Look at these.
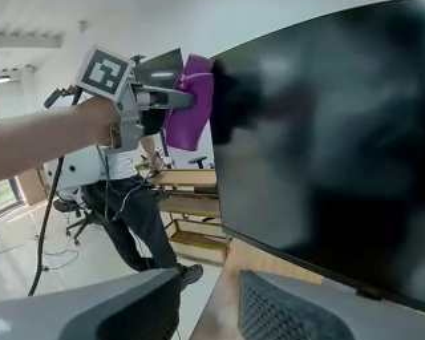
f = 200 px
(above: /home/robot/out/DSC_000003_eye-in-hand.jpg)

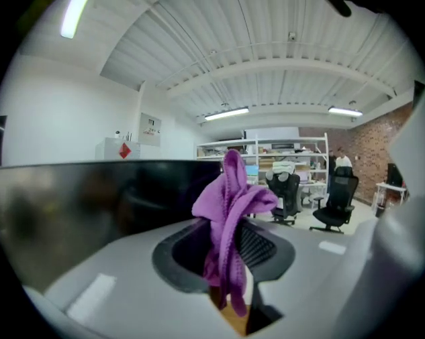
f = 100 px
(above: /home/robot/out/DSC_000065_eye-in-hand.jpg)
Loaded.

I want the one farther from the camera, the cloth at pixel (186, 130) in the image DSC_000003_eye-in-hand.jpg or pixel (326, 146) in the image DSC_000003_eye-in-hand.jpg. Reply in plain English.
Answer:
Of the cloth at pixel (186, 130) in the image DSC_000003_eye-in-hand.jpg and pixel (326, 146) in the image DSC_000003_eye-in-hand.jpg, the one farther from the camera is the cloth at pixel (186, 130) in the image DSC_000003_eye-in-hand.jpg.
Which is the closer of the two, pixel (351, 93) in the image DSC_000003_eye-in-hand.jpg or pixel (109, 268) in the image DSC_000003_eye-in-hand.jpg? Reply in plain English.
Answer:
Between pixel (351, 93) in the image DSC_000003_eye-in-hand.jpg and pixel (109, 268) in the image DSC_000003_eye-in-hand.jpg, the one closer to the camera is pixel (351, 93) in the image DSC_000003_eye-in-hand.jpg.
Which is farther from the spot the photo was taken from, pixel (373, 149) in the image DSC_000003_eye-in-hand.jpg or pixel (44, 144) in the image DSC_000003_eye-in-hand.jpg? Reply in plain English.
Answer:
Of pixel (373, 149) in the image DSC_000003_eye-in-hand.jpg and pixel (44, 144) in the image DSC_000003_eye-in-hand.jpg, the one sitting further away is pixel (44, 144) in the image DSC_000003_eye-in-hand.jpg.
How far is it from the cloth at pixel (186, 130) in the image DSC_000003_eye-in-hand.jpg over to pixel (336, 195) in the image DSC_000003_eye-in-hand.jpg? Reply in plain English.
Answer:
The vector from the cloth at pixel (186, 130) in the image DSC_000003_eye-in-hand.jpg to pixel (336, 195) in the image DSC_000003_eye-in-hand.jpg has a length of 10.2 inches.
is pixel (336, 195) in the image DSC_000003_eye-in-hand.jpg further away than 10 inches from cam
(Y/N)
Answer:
N
